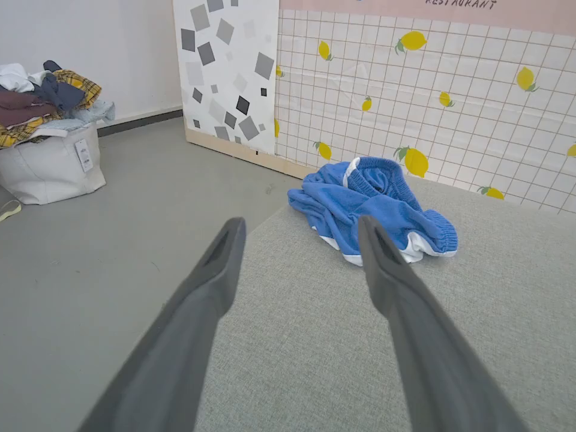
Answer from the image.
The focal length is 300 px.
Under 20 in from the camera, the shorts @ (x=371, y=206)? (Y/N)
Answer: Y
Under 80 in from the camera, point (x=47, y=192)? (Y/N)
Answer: Y
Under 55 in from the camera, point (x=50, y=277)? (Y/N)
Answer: Y
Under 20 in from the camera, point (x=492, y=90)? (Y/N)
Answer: N
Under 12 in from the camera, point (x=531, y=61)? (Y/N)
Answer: N
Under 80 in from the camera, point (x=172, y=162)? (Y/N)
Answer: Y
